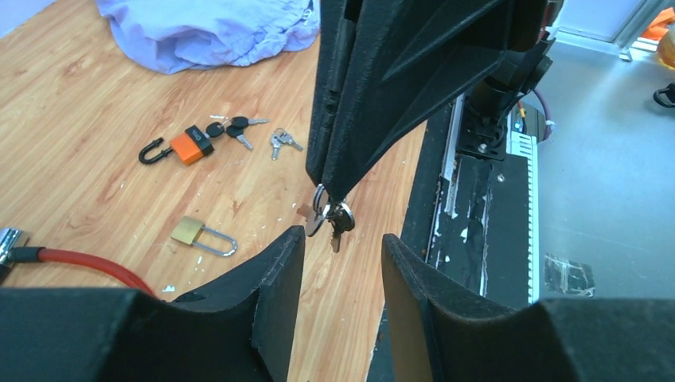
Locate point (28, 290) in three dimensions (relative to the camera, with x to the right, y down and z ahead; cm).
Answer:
(-3.3, 1.0, 3.5)

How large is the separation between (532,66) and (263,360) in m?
0.466

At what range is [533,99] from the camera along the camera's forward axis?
569mm

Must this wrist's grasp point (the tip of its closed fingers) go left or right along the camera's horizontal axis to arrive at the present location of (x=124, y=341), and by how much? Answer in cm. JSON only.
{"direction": "left", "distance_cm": 2.1}

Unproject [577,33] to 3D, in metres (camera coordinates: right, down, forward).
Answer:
(0.465, -0.320, 0.675)

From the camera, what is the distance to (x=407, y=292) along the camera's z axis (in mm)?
84

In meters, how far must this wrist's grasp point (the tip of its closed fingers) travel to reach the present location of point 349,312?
0.242

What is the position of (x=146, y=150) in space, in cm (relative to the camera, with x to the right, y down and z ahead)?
(-26.3, -5.8, 45.4)

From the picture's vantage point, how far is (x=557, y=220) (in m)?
0.444

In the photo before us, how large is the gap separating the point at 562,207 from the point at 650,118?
0.283 meters

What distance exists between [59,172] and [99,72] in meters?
0.192

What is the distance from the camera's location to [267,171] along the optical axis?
45.5 centimetres

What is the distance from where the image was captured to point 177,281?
0.370m

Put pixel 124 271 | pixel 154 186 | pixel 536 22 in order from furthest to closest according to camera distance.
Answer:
pixel 154 186 → pixel 124 271 → pixel 536 22

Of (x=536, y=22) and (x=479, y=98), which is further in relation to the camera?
(x=479, y=98)

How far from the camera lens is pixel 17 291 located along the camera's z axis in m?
0.035

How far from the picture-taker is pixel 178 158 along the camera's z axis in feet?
1.495

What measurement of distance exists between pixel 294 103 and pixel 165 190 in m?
0.221

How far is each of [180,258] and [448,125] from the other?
1.355ft

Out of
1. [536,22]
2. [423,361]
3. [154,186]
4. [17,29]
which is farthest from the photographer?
[17,29]

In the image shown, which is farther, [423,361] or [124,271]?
[124,271]

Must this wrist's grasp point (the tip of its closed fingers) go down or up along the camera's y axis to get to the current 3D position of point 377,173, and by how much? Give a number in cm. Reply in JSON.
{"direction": "up", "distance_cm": 4.6}

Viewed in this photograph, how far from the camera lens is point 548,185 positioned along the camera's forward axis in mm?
474

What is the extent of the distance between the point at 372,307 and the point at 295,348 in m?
0.090

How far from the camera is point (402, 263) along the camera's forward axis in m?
0.103

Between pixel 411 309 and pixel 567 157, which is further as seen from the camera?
pixel 567 157

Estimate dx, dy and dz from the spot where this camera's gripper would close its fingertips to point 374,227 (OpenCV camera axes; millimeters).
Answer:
(39, 21, 273)
